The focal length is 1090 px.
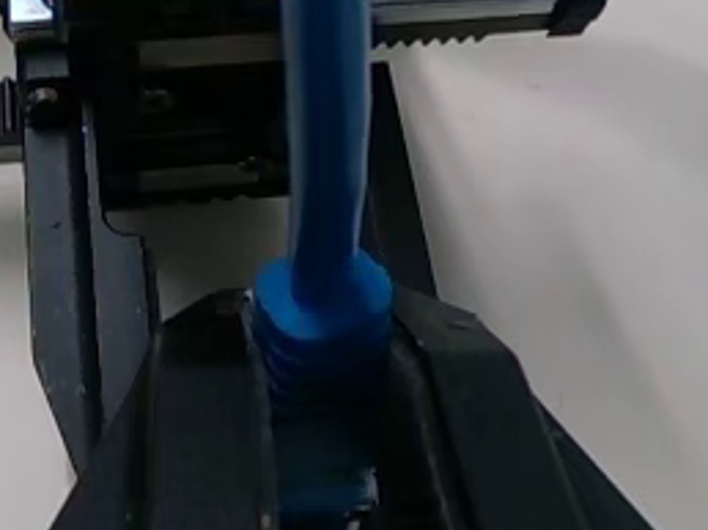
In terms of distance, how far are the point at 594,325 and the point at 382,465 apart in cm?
10.9

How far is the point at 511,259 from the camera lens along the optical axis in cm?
19.5

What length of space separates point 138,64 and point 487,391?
0.071 meters

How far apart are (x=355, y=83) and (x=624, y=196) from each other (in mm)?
147

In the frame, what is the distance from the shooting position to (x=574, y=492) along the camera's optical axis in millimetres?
71

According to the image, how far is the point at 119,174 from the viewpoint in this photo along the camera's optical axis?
0.485 ft

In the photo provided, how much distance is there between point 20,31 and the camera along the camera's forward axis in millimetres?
124

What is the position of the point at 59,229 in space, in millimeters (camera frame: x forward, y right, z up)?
(119, -33, 4)

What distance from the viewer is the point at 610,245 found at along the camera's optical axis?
7.89 inches

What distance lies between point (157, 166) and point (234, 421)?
85 mm

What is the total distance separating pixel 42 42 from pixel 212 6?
0.068 feet

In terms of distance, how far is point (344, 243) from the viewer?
0.080m

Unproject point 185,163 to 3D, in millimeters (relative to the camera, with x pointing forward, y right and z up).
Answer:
(153, -24, 15)

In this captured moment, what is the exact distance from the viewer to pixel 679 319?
19.3cm

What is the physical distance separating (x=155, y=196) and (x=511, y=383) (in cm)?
9.3

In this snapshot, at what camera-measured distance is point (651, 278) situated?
197mm

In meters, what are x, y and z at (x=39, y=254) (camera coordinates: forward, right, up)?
(0.118, -0.035, 0.001)

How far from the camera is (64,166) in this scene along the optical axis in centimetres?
12.2
